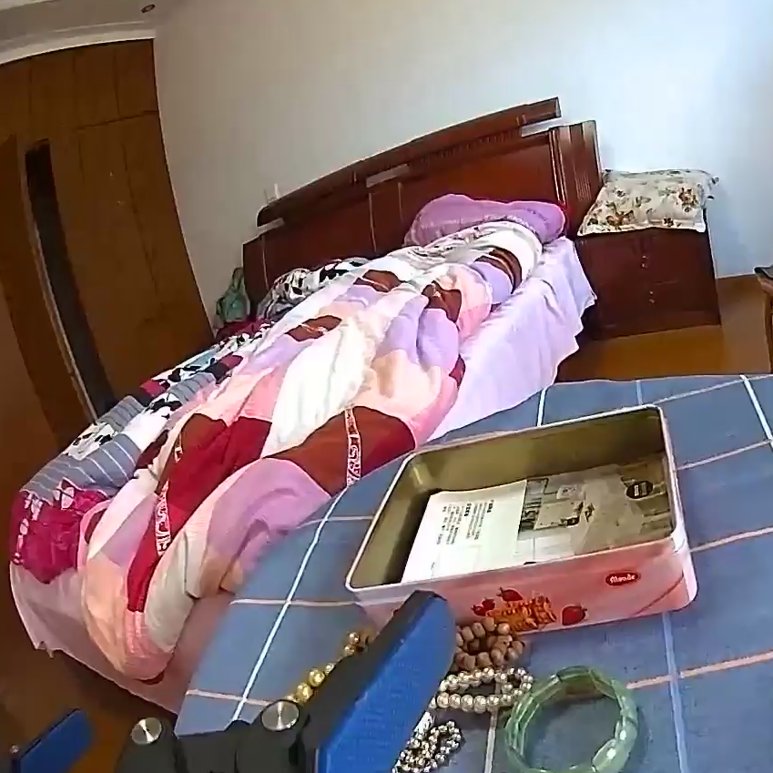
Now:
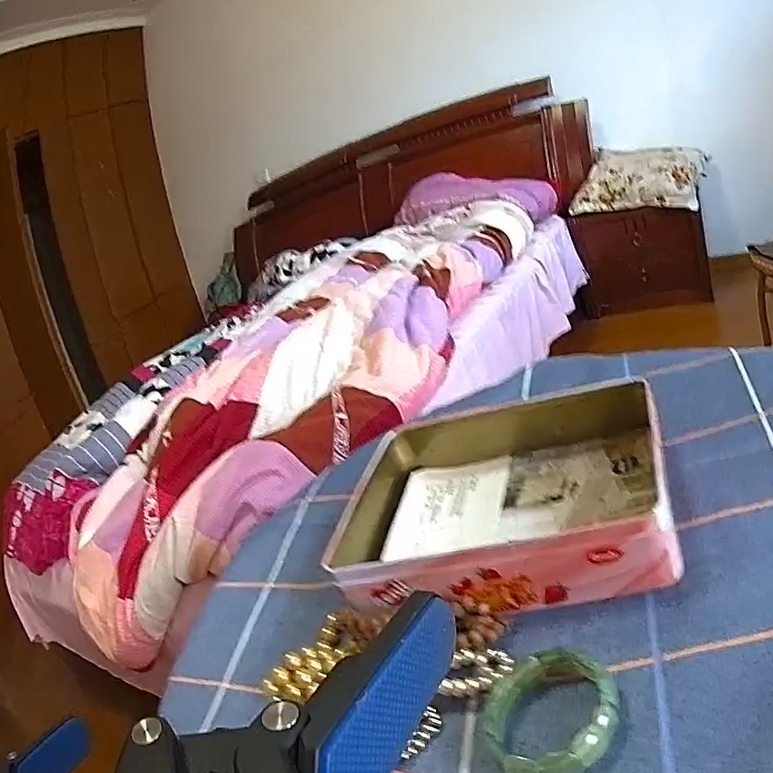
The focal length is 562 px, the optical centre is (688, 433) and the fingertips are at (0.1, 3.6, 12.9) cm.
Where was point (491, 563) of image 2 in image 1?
[510, 584]
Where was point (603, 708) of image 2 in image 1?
[622, 724]
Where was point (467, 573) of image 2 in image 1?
[487, 594]
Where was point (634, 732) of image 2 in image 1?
[651, 746]
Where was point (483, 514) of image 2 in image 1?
[501, 537]
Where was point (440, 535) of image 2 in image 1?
[458, 557]
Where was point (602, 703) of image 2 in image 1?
[621, 719]
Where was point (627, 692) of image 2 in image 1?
[645, 708]
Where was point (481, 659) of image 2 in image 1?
[501, 677]
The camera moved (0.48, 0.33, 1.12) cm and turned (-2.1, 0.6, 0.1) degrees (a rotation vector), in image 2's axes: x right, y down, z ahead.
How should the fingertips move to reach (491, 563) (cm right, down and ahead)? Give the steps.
In image 1: (510, 584)
Lens distortion: too large to triangulate
Estimated depth ≈ 25.6 cm
Right of the camera ≈ -9.6 cm
Down from the camera ≈ 6.3 cm
Offset = (right, down, depth) - fingertips = (-9.6, 6.3, 25.6) - (0.1, 3.6, 12.9) = (-9.7, 2.7, 12.7) cm
If I closed now, would that point be between the fingertips? no
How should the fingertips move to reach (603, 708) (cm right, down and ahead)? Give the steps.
In image 1: (622, 724)
Lens distortion: too large to triangulate
Estimated depth ≈ 20.9 cm
Right of the camera ≈ -3.5 cm
Down from the camera ≈ 11.3 cm
Offset = (right, down, depth) - fingertips = (-3.5, 11.3, 20.9) - (0.1, 3.6, 12.9) = (-3.6, 7.7, 8.0) cm
If I closed now, would that point be between the fingertips? no
